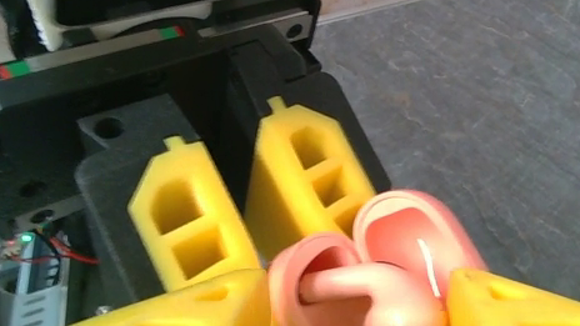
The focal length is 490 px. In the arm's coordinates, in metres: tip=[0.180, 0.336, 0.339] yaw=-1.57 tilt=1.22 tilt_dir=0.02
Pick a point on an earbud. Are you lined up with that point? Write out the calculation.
Earbud: pixel (406, 317)
Going straight down, the gripper lands at: (359, 290)
Gap right in the picture ≈ 0.009 m
Gap up in the picture ≈ -0.006 m
Picture right, in the arm's axes = (cos(yaw), sin(yaw)) = (cos(-1.57), sin(-1.57)) = (0.001, -1.000)
Picture up, in the arm's axes = (-sin(yaw), cos(yaw)) = (1.000, 0.001)
Move = gap right × picture right + gap up × picture up = 0.009 × (0.001, -1.000) + (-0.006) × (1.000, 0.001) = (-0.006, -0.009) m
New position = tip + move = (0.180, 0.336) + (-0.006, -0.009) = (0.174, 0.327) m
Length of the move = √((-0.006)² + (-0.009)²) = 0.011 m
Lined up (within 0.02 m)? 0.011 < 0.02, so yes
